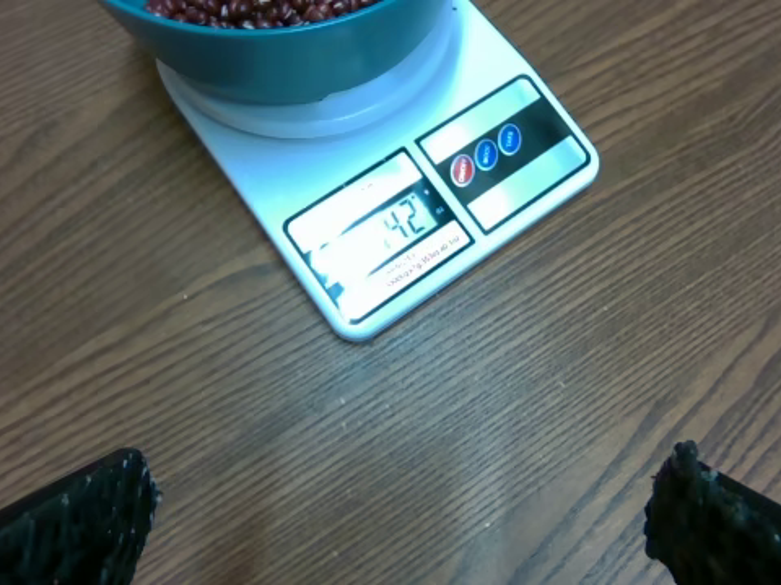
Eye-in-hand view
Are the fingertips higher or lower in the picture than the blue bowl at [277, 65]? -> In the picture, the fingertips appear lower than the blue bowl at [277, 65].
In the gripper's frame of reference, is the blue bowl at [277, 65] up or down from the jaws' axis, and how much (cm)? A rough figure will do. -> It's 6 cm up.
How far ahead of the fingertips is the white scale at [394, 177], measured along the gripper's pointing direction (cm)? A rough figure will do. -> About 17 cm.
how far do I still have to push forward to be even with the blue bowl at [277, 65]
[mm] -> 129 mm.
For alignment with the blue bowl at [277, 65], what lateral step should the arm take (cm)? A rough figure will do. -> Probably 5 cm left.
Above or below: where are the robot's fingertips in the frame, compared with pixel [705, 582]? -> In the frame, the robot's fingertips are above pixel [705, 582].
